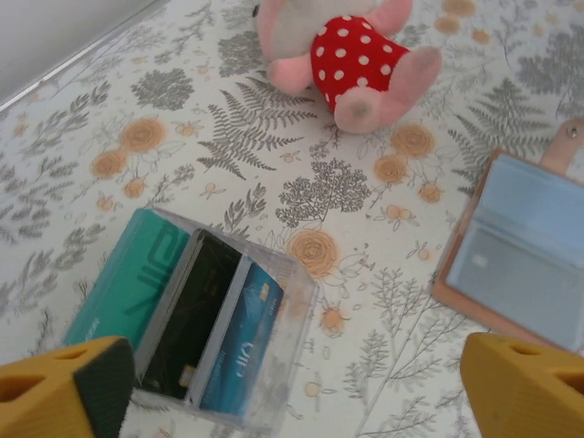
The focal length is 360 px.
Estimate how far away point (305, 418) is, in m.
0.234
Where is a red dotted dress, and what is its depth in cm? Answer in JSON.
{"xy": [351, 57], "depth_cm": 29.4}
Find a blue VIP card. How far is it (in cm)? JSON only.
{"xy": [238, 362], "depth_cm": 21.7}
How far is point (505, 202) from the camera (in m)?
0.292
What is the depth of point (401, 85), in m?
0.285
